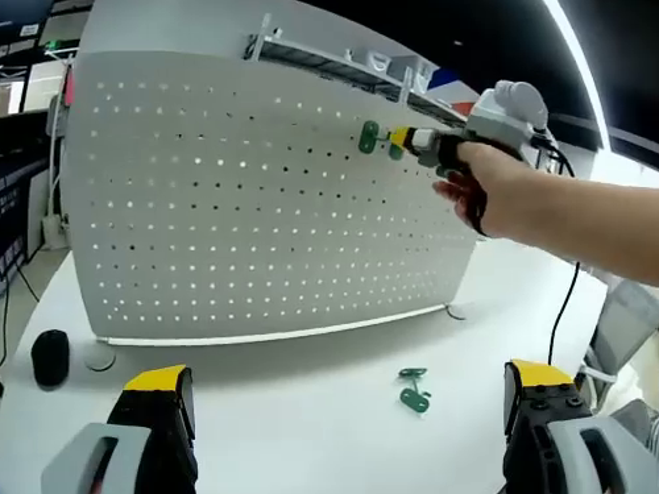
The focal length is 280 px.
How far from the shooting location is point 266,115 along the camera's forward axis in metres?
0.280

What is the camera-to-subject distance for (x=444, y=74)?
336.4 cm

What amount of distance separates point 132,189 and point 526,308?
930mm

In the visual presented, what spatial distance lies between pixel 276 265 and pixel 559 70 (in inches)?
158.30

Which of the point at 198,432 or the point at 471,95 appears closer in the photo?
the point at 198,432

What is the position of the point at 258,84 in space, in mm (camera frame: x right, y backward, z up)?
(-79, -260, 174)

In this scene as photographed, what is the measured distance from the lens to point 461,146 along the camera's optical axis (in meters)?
0.240

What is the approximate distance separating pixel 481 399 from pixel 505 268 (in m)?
0.824

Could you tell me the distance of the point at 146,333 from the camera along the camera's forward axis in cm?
31.8

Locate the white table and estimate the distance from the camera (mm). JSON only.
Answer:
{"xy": [413, 390], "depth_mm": 333}

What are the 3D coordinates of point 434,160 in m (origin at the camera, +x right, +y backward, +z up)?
(0.114, -0.280, 0.095)

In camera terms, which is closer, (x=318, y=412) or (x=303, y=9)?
(x=318, y=412)

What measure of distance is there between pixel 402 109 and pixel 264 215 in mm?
236

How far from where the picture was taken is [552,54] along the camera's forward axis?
5.945ft

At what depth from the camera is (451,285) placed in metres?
0.583

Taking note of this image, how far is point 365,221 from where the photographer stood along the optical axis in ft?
1.316

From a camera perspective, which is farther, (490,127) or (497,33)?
(497,33)

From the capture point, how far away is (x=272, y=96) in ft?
0.894
